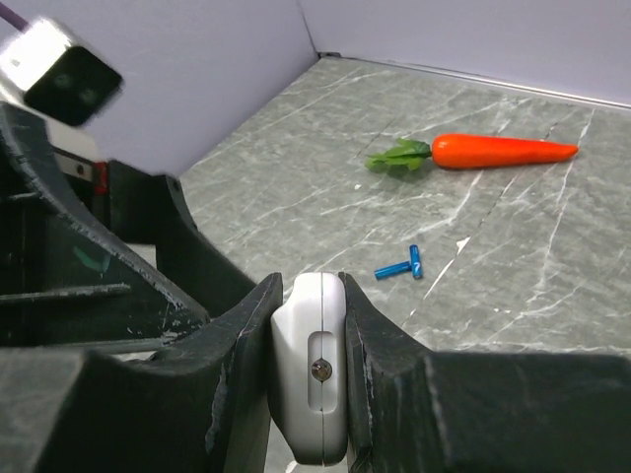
Camera-wise, the surface at (127, 261) or the surface at (257, 436), which is closer?

surface at (257, 436)

distance from camera to the surface at (272, 165), in cm? Digits only.

65.6

The surface at (288, 57) vs the surface at (28, 181), which is nearer the lens?

surface at (28, 181)

How far from the camera would you say the surface at (226, 109) is, in cm? Digits only.

77.6

If you measured straight from the surface at (272, 165) to the surface at (257, 436) with a ruler, what would you get, in cm? Digits only.

58.7

How far from the camera would you say the surface at (383, 107) is, in cm? Digits only.

66.8

